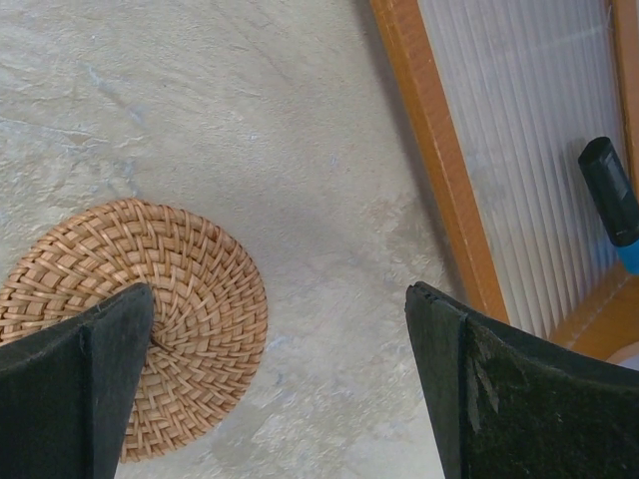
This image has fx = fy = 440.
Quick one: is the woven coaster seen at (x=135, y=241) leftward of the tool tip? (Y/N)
Y.
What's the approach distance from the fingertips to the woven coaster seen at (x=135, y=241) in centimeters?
Roughly 1.2 centimeters.
